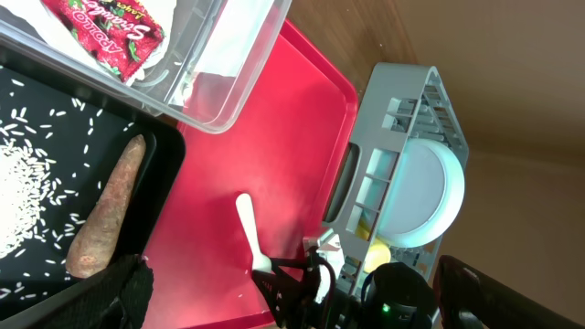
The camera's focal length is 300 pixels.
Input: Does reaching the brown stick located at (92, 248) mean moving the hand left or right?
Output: Left.
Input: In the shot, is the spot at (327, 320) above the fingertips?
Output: No.
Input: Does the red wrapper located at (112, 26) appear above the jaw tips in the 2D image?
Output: Yes.
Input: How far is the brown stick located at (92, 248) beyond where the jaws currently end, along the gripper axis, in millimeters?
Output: 112 mm.
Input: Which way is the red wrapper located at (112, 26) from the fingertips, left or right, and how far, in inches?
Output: Left by 5.2 in.
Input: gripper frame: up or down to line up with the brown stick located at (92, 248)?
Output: Down.
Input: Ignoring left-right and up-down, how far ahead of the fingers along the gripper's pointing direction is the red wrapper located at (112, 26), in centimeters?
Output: 16.6 cm.
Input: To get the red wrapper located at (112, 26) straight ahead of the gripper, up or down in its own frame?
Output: Up.
